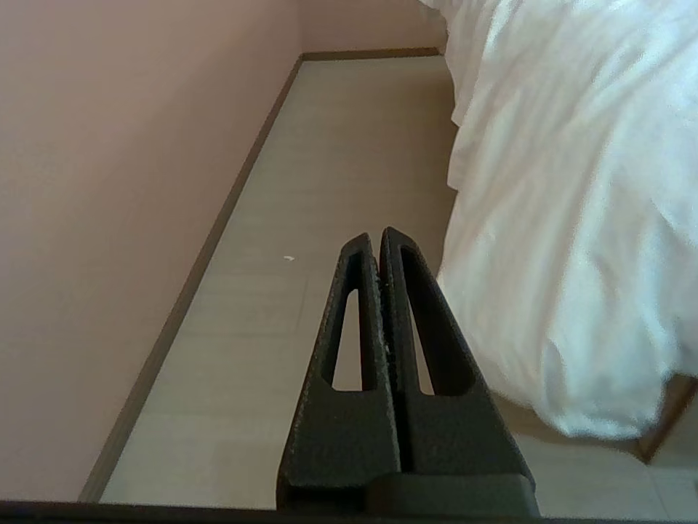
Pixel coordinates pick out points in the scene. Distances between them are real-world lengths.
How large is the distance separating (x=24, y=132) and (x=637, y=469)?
3.298 ft

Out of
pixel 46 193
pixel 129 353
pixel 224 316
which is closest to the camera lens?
pixel 46 193

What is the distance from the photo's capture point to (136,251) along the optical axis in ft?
2.864

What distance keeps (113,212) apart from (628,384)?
0.776 meters

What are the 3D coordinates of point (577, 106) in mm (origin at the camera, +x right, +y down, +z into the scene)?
(234, -158, 490)

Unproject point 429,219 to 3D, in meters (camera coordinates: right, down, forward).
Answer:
(0.221, -0.115, 1.304)

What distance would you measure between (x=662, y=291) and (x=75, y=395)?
757 mm

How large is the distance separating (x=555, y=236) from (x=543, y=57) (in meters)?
0.283

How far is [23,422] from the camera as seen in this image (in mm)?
598

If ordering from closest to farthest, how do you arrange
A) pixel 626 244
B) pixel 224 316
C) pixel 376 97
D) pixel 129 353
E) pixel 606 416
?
pixel 626 244, pixel 606 416, pixel 129 353, pixel 224 316, pixel 376 97

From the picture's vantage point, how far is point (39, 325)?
0.627m

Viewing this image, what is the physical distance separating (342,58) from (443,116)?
2.942 ft

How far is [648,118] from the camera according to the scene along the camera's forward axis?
0.413 m

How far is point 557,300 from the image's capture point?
0.417m

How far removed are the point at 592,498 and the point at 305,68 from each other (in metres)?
2.191

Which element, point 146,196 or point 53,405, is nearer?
point 53,405

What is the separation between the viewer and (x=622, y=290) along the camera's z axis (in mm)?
394

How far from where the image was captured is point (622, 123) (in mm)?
423

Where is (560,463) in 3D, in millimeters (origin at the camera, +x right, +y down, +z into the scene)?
(335, 319, 751)

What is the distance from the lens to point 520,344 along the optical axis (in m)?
0.445

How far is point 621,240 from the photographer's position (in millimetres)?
393

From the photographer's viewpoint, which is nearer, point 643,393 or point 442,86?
point 643,393

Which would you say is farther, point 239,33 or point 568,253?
point 239,33
